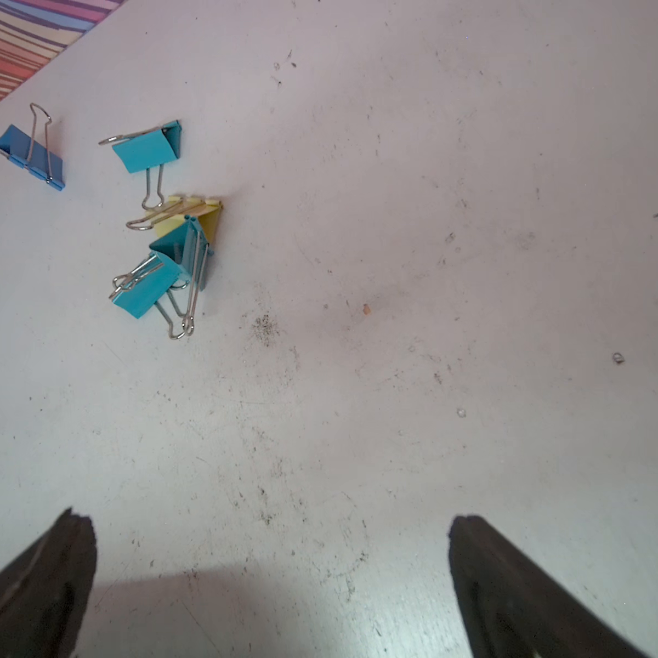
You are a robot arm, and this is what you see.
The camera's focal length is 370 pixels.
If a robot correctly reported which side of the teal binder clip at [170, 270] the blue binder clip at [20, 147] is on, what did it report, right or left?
left

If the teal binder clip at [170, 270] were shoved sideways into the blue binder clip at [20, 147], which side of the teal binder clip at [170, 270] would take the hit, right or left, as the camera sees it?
left

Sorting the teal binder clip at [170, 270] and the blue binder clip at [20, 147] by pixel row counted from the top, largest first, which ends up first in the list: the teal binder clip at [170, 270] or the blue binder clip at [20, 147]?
the teal binder clip

